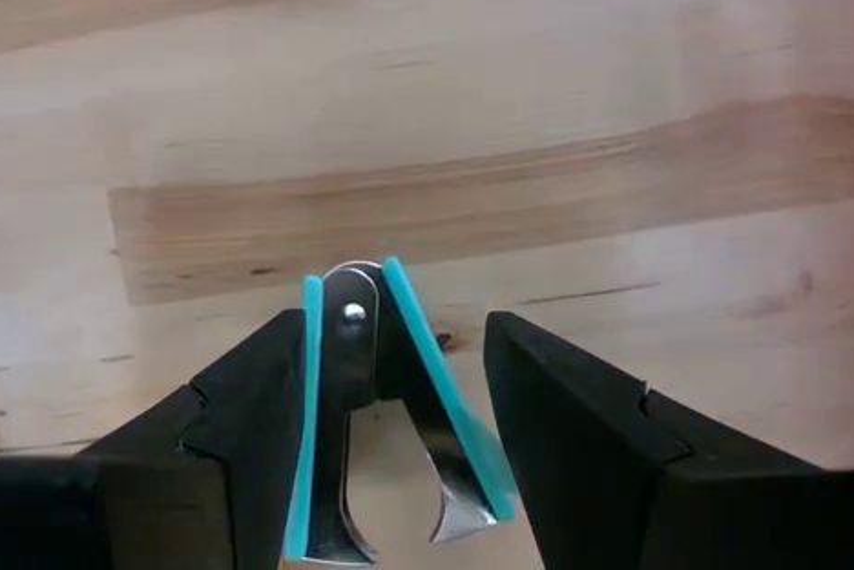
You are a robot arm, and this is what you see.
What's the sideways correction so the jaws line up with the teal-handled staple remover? left: 0.004 m
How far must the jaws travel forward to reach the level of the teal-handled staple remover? about 0.008 m
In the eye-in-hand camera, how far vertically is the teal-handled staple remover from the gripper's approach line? down: 0.007 m
